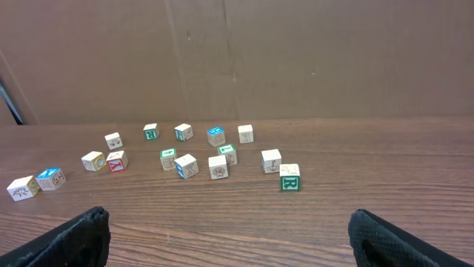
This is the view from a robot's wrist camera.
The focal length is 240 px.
(1) How far in front of the end effector tip, along its axis, is the pale cube located at (218, 162)? Give it in cm.
Solution: approximately 28.1 centimeters
(2) How should I move, left or right, to get my gripper in line with the pale cube located at (218, 162)?
Solution: left
